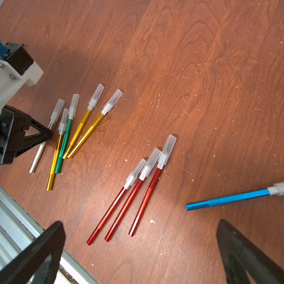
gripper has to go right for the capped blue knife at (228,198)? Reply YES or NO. YES
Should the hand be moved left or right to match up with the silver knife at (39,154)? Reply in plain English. I'm going with left.
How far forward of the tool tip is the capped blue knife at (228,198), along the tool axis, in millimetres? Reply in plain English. Roughly 79mm.
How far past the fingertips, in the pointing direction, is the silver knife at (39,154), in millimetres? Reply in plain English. Roughly 190mm.
